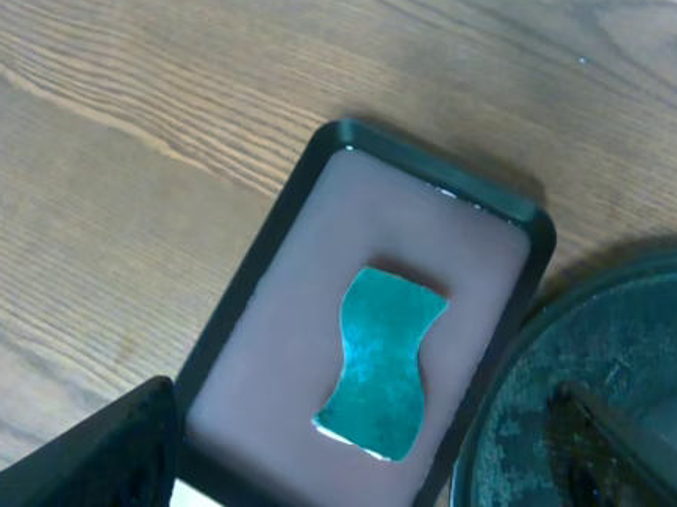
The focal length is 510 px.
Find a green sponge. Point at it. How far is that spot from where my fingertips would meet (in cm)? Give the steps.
Where the fingertips would meet: at (356, 406), depth ≈ 9.5 cm
Green sponge: at (369, 415), depth ≈ 33.6 cm
Forward = object depth - fingertip depth = 33.6 - 9.5 = 24.1 cm
Right of the fingertips ≈ 0.7 cm
Down from the fingertips ≈ 9.2 cm
Total distance = sqrt(forward^2 + right^2 + down^2) = sqrt(24.1^2 + 0.7^2 + 9.2^2) = 25.8 cm
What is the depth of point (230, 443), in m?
0.364
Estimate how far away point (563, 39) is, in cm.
41.4
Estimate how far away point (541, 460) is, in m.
0.346
